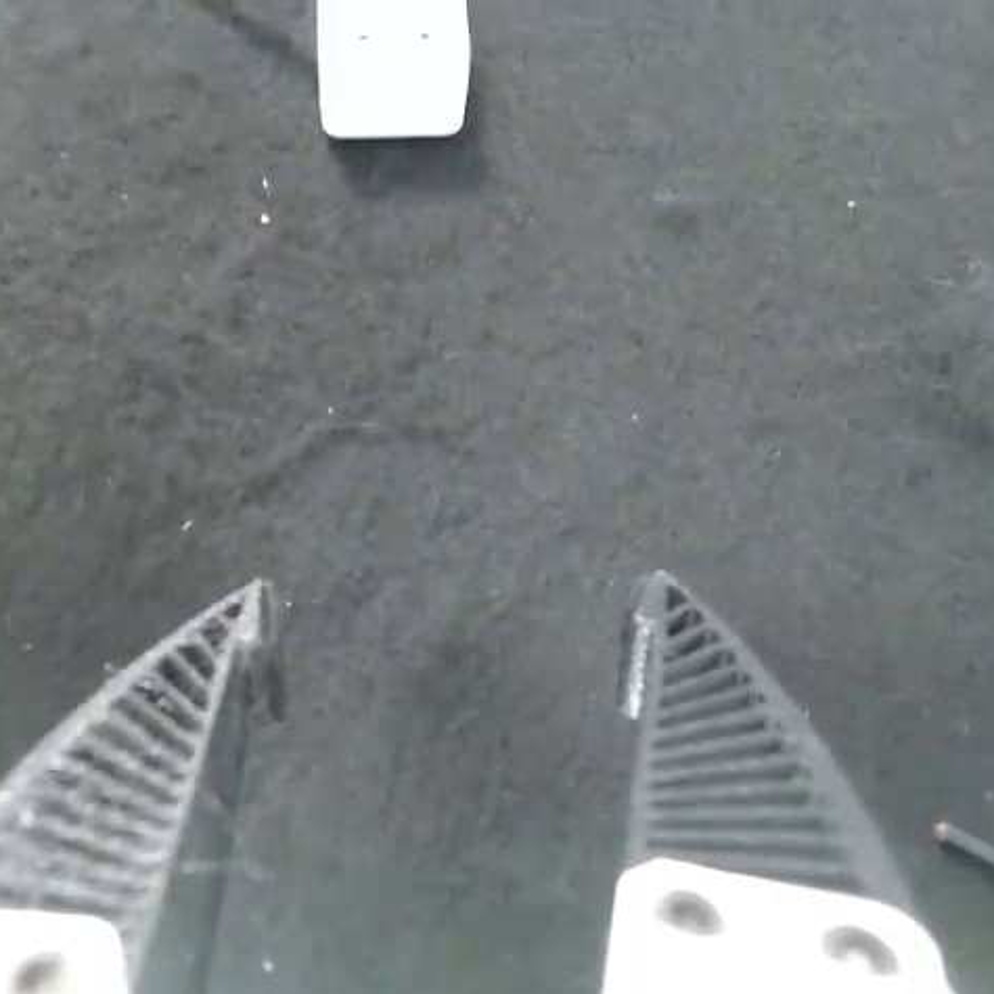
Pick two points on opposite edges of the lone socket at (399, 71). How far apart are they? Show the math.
True size ≈ 3.0 cm
Edges: (319, 71), (469, 71)
Apparent size = 469 - 319 = 150 px
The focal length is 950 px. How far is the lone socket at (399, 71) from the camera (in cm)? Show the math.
Depth = focal length * true size / apparent size = 950 * 3.0 / 150 = 19.0 cm
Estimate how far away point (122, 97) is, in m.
0.205
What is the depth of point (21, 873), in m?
0.083
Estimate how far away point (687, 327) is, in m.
0.188
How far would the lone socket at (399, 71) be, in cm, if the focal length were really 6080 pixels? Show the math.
Depth = focal length * true size / apparent size = 6080 * 3.0 / 150 = 121.6 cm
